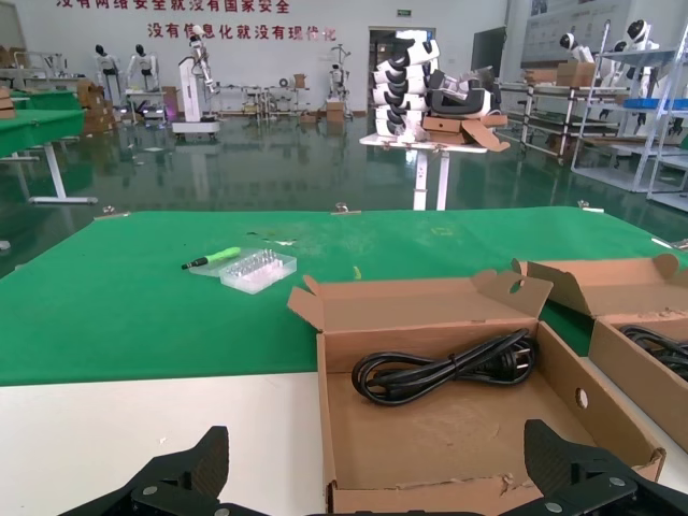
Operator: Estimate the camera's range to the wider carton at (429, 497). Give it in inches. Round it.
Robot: approximately 11 in
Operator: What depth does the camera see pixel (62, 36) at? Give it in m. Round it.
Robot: approximately 5.76 m
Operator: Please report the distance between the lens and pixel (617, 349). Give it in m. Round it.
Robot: approximately 0.45 m
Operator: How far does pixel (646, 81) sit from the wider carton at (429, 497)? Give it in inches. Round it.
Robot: approximately 200 in
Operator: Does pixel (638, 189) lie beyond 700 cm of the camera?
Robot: no
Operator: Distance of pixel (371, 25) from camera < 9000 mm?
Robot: yes
